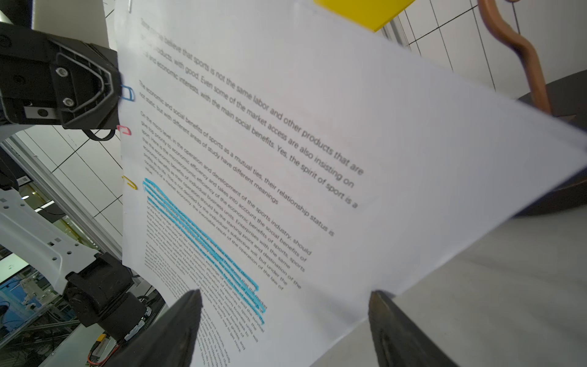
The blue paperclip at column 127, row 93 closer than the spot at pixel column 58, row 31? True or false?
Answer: True.
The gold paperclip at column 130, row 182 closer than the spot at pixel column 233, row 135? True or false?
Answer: False.
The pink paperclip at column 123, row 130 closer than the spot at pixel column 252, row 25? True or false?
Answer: False.
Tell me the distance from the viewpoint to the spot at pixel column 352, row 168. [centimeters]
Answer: About 8.3 centimeters.
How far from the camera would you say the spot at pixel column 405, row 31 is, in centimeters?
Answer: About 49.0 centimeters.
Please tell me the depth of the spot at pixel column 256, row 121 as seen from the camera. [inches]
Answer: About 3.9 inches.
